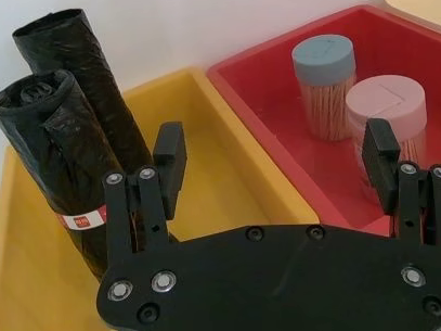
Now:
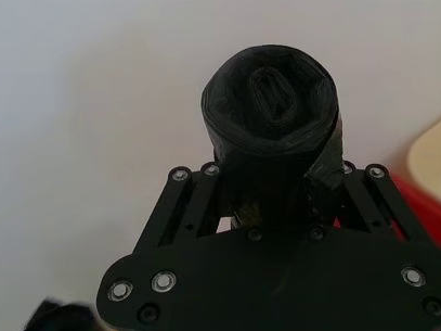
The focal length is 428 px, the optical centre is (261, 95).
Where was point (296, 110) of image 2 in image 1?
moved
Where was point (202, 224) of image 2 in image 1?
on the gripper
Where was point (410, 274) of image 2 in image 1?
on the gripper
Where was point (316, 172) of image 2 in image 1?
on the gripper
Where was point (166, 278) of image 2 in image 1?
on the gripper
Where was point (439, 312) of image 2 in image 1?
on the gripper
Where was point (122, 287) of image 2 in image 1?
on the gripper
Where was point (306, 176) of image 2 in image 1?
on the gripper
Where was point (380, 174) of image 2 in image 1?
on the gripper
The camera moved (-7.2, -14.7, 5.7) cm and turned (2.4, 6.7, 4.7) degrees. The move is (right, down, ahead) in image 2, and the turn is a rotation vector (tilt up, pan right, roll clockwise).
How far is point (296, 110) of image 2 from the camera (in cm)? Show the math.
In image 1: it moved, so can't triangulate
Depth: about 12.9 cm
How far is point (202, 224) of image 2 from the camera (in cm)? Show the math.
In image 1: it moves with the camera, so can't triangulate
Depth: about 13.9 cm
